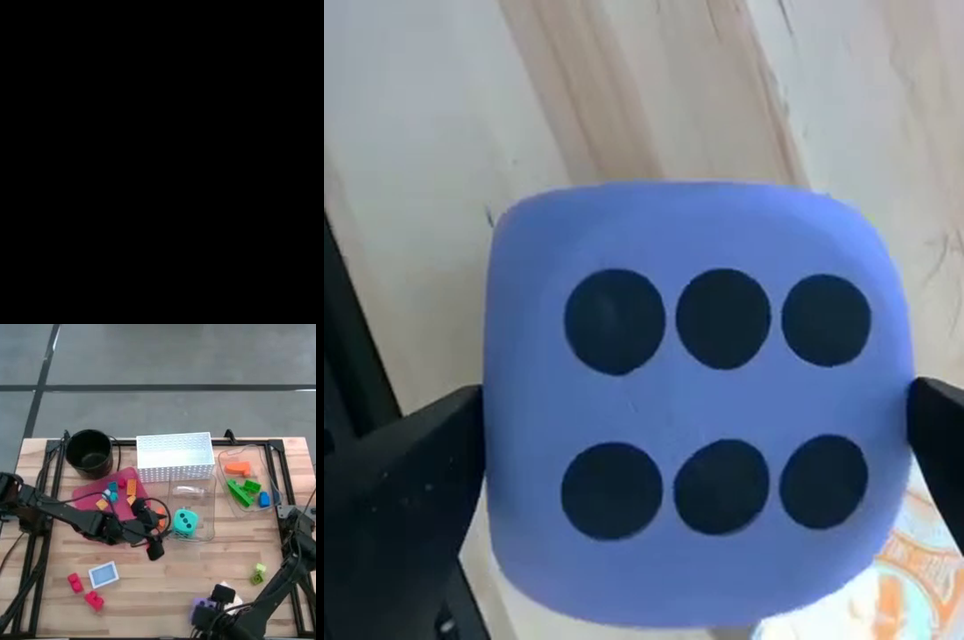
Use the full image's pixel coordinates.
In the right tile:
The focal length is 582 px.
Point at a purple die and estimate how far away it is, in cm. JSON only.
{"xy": [698, 391], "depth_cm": 9.9}
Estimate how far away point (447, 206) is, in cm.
17.1
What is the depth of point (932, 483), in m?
0.100
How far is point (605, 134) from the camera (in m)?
0.177
